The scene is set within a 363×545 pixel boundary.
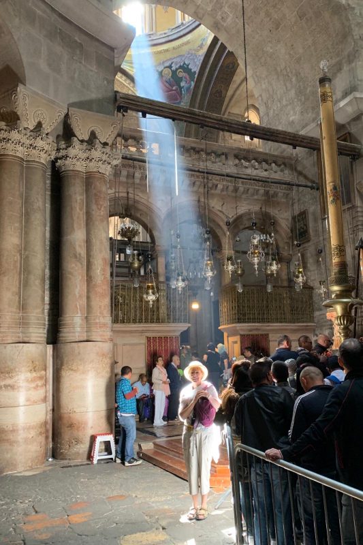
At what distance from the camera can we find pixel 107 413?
22.2 feet

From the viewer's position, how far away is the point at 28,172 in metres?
6.81

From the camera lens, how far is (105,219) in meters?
7.42

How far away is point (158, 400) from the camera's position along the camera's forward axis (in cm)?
1042

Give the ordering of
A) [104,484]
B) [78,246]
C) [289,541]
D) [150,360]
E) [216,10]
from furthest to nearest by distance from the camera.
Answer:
[216,10] → [150,360] → [78,246] → [104,484] → [289,541]

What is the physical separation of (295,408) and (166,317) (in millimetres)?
10165

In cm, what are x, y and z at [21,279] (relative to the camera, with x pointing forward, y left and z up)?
(650, 230, -10)

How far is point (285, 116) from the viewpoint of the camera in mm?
15570

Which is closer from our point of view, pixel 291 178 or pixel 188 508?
pixel 188 508

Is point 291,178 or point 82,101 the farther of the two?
point 291,178

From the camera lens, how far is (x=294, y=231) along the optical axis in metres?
15.5

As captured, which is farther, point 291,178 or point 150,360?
point 291,178

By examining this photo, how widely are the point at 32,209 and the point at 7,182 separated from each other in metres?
0.51

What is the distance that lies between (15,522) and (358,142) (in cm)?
1260

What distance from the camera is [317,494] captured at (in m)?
2.92

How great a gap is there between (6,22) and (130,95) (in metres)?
2.29

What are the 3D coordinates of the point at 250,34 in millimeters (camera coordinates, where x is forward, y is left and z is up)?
(15203, -2306, 7979)

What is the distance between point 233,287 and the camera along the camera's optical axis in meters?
14.5

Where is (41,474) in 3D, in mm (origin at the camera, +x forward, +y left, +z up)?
(5746, 1778, -2558)

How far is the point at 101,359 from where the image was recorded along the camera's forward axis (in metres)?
6.84

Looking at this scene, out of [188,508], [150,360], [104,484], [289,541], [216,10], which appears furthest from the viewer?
[216,10]

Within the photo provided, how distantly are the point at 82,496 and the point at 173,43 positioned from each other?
22.8 meters

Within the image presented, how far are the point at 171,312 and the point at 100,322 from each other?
652cm
